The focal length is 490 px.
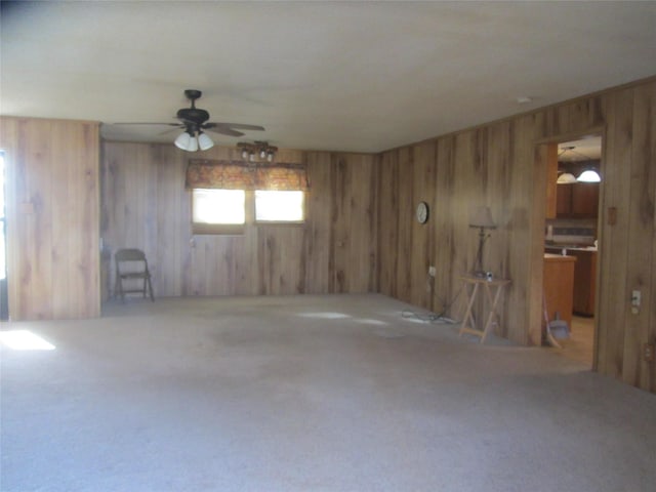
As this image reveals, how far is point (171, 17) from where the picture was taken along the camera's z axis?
8.49 feet

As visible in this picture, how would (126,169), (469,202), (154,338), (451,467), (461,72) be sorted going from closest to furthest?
(451,467) → (461,72) → (154,338) → (469,202) → (126,169)

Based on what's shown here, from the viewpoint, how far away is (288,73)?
3.56m

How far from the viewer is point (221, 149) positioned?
744cm

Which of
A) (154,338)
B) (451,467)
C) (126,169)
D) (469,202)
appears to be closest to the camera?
(451,467)

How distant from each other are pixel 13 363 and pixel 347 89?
3.55 m

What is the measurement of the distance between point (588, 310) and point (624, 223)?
2.98 meters

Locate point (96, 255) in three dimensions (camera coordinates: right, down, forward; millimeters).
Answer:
(-2720, 115, 5711)

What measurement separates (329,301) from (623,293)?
4.12m

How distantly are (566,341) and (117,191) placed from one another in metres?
6.21

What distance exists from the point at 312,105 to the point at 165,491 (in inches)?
137

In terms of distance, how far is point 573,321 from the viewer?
6.13 meters

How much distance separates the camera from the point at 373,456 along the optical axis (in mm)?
2516

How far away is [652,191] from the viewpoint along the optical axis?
354cm

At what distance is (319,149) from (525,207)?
375cm

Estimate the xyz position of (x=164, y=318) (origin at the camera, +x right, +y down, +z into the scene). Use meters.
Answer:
(-1.95, 0.86, 5.79)

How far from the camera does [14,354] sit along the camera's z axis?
4.22 m

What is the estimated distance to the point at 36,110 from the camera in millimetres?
5016

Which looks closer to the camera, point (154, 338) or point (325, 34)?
point (325, 34)

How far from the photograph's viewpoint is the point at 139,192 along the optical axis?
23.6 ft

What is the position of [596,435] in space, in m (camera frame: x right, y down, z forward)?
(1.55, 1.09, 2.81)

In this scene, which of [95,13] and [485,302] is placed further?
[485,302]

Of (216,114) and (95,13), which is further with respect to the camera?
(216,114)
